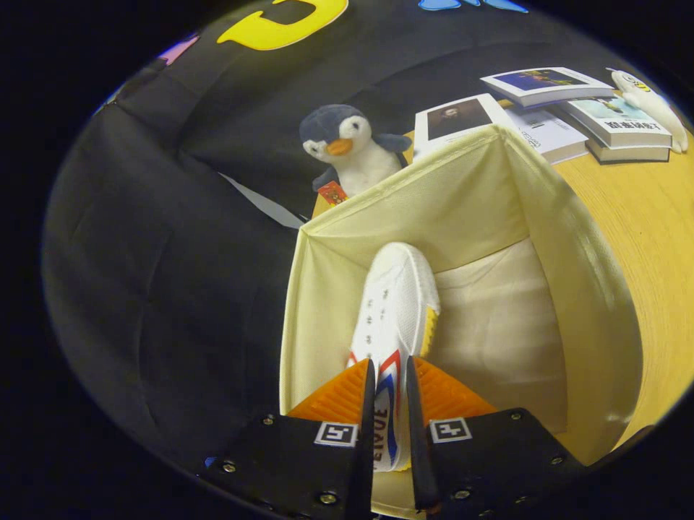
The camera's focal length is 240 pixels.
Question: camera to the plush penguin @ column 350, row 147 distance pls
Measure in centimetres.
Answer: 29.8 centimetres

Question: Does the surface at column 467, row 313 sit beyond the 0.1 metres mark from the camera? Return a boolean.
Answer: True

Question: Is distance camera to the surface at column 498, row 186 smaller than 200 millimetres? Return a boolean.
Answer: True

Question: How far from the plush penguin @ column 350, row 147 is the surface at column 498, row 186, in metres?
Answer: 0.221 metres

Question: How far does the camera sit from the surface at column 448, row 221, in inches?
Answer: 7.4 inches

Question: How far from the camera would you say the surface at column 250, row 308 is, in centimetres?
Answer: 71.2 centimetres

